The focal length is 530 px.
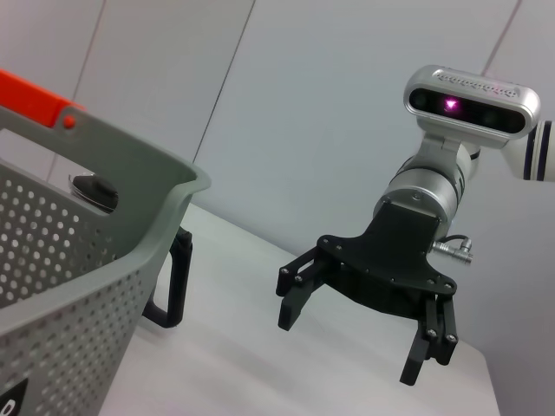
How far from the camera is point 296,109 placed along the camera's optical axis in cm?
90.5

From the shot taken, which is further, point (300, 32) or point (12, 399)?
point (300, 32)

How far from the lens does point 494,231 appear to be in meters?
0.836

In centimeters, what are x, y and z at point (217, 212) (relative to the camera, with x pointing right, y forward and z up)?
(-10.1, 97.4, -0.2)

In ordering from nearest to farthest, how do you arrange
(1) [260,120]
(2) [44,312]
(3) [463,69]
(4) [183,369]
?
1. (2) [44,312]
2. (4) [183,369]
3. (3) [463,69]
4. (1) [260,120]

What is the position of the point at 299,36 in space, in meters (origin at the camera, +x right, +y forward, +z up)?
(0.046, 0.887, 0.292)

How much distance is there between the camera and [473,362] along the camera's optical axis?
79.0 cm

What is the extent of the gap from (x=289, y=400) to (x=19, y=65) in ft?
1.319

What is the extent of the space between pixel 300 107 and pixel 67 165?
0.418 meters

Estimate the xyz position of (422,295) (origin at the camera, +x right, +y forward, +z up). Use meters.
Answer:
(0.104, 0.367, -0.058)

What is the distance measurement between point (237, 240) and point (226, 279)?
0.174m

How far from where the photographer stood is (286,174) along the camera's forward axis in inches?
36.45

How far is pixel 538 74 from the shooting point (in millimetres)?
791

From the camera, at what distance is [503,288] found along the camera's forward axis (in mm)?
843

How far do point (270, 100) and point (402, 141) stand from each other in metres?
0.235

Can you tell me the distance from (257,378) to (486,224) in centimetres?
50.1

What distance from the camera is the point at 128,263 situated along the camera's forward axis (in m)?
0.260

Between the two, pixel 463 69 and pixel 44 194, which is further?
pixel 463 69

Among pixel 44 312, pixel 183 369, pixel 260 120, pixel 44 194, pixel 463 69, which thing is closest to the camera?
pixel 44 312

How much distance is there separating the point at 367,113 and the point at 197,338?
0.501 m

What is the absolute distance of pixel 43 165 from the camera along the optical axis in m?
0.598

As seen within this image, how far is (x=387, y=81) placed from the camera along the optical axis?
85.5 cm
